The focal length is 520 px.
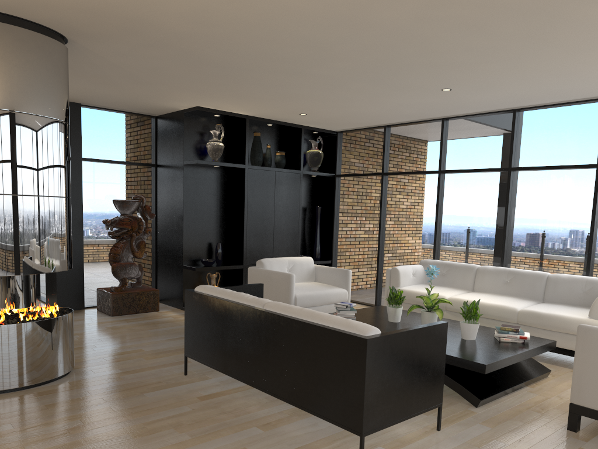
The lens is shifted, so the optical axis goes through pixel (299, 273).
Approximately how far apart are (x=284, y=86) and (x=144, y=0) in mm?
2332

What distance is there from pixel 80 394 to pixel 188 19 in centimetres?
285

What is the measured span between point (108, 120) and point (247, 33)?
4.00 m

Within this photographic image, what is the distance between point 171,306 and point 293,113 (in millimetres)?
3214

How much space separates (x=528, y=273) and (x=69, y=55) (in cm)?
520

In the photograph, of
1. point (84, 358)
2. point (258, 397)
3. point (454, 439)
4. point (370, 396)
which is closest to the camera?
point (370, 396)

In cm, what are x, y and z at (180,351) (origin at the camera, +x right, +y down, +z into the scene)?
(-119, 78, 517)

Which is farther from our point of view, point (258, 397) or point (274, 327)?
point (258, 397)

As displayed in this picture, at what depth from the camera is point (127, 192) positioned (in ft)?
24.3

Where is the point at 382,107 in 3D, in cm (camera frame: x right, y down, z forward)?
(103, -205, 633)

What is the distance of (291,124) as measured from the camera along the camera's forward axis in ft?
25.3

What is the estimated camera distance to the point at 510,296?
19.5 ft

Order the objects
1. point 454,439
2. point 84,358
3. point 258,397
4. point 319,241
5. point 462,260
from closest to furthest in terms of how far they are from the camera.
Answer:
point 454,439 → point 258,397 → point 84,358 → point 462,260 → point 319,241

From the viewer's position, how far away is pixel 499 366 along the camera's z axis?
13.1ft

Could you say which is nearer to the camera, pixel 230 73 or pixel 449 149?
pixel 230 73

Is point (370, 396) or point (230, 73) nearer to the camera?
point (370, 396)

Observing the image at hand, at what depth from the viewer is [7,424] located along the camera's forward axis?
3.35 metres

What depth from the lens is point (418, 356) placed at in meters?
3.21

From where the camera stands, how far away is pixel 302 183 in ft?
27.7

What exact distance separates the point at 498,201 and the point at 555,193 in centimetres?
69

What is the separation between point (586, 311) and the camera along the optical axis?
5.14 m

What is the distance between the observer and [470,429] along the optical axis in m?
3.52

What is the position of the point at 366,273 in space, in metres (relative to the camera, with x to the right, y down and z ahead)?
(1.06, 0.00, 8.13)
